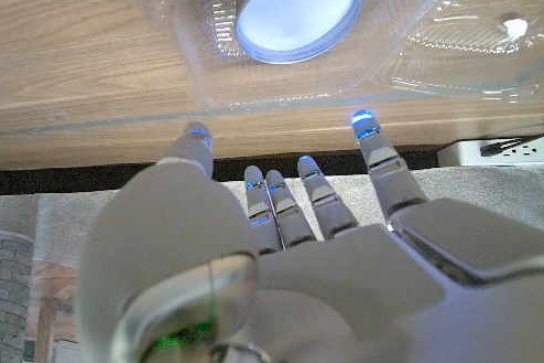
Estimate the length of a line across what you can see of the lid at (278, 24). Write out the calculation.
True span ≈ 9.6 cm
Endpoints: (235, 30), (359, 14)
Span in pixels = √((359 - 235)² + (30 - 14)²) = 125 px
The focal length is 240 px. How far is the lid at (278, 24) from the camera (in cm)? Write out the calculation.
Distance from the camera = focal length × true span / span in pixels = 240 × 9.6 / 125 = 18.4 cm
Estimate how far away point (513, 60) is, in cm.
23.9
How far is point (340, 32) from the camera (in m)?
0.20
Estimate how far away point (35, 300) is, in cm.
61.9
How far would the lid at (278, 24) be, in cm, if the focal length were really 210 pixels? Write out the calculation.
Distance from the camera = focal length × true span / span in pixels = 210 × 9.6 / 125 = 16.1 cm
